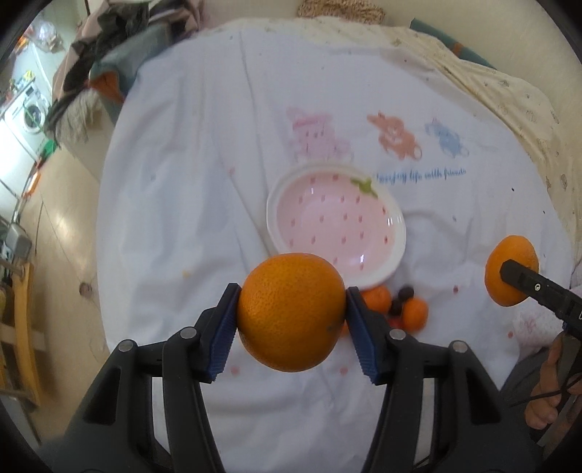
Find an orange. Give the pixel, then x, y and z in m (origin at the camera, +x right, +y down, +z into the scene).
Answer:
[291,310], at (0.000, 0.032, 0.090)

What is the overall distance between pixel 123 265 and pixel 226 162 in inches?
8.66

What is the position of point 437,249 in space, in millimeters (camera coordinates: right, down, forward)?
(228, 24, 299)

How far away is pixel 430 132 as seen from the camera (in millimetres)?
415

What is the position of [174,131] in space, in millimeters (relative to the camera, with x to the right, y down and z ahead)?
(-213, -185, 336)

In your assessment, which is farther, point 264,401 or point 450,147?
point 450,147

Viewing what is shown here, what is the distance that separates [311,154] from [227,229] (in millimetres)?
193

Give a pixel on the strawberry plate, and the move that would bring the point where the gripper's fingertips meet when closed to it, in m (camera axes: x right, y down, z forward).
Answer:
(398,233), offset (0.154, -0.035, 0.168)

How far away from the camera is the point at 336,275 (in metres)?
0.11

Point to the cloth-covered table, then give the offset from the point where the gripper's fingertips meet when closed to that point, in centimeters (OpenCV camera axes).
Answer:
(175, 218), offset (-15.8, -5.5, 14.3)

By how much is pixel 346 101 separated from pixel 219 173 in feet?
1.07

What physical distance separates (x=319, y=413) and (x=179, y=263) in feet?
0.79

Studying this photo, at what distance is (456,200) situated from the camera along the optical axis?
339 millimetres

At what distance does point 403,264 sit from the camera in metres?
0.29

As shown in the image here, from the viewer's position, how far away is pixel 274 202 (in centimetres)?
29.7

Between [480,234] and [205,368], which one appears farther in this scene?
[480,234]

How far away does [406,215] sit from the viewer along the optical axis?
0.32 m

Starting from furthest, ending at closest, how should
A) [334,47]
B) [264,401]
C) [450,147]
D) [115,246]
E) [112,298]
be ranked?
[334,47] > [450,147] > [115,246] > [112,298] > [264,401]

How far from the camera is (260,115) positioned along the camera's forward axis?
38.0 centimetres

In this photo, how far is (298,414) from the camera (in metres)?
0.19
